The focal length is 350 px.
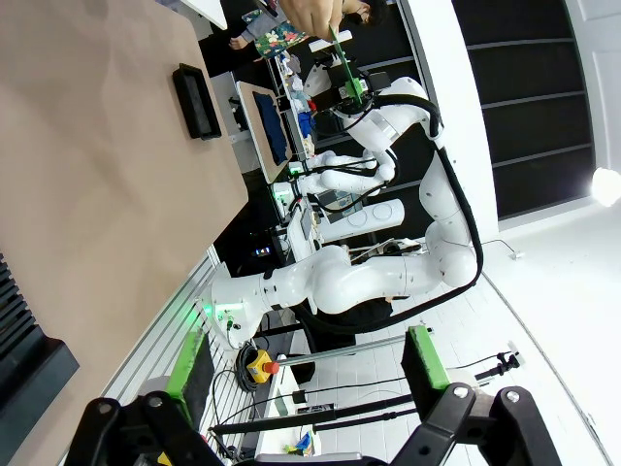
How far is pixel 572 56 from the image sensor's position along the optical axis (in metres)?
3.899

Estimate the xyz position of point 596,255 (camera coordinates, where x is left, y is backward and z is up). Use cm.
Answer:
(-362.5, -339.5, -22.0)

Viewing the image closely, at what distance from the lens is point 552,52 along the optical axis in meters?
3.931

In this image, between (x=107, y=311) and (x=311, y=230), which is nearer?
(x=107, y=311)

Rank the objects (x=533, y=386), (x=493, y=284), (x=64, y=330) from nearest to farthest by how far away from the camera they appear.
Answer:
(x=64, y=330)
(x=533, y=386)
(x=493, y=284)

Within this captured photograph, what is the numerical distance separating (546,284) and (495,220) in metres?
1.573

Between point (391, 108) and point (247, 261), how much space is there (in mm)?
2216

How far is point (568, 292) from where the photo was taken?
10.108ft

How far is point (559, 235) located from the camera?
13.549 ft

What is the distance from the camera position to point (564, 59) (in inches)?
155.10

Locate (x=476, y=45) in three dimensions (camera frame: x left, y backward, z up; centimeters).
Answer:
(-235.5, -404.4, 272.1)

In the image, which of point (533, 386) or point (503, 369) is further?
point (533, 386)

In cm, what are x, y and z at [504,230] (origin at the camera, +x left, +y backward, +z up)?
(-295.3, -479.2, 11.9)

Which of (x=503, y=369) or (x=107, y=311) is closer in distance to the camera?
(x=107, y=311)

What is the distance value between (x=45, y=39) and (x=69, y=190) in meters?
0.214

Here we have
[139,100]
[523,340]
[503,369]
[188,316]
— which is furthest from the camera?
[523,340]

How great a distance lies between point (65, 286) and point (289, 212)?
6.056 feet

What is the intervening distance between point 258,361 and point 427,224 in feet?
14.926

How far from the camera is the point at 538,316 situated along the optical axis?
9.847 feet

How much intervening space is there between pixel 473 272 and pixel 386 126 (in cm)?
40.3

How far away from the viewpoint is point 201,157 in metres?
0.765

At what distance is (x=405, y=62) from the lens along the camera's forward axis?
4242mm

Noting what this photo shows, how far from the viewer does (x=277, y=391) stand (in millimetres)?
1098
